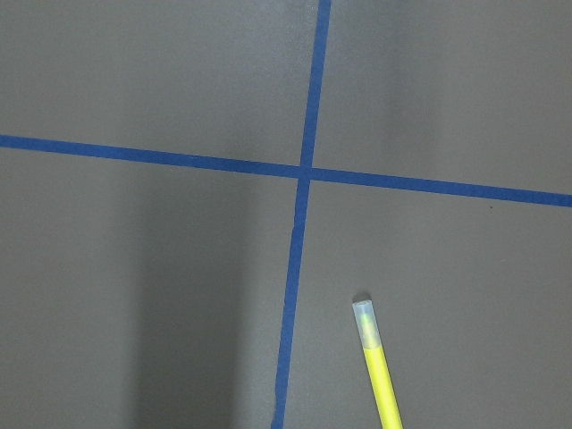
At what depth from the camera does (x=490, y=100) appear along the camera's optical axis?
333 mm

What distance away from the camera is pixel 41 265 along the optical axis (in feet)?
1.117

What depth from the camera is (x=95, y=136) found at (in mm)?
340

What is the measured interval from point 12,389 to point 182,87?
0.288 m

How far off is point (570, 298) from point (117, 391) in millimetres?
377

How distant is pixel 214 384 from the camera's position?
338mm

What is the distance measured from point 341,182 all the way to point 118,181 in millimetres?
183

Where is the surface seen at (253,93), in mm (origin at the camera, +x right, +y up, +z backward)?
(-27, 98, -337)

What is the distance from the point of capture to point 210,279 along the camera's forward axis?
1.109ft

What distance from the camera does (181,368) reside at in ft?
1.110

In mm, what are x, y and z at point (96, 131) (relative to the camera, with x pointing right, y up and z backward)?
(-156, 67, -340)

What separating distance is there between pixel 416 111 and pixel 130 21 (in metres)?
0.246

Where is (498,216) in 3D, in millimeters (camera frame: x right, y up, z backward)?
(172, -3, -333)

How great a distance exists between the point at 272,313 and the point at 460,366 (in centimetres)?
15.9

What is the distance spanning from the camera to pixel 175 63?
1.110 feet

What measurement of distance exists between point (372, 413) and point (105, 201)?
0.279 meters

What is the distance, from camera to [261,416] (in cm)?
33.7

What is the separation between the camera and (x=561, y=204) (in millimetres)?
332
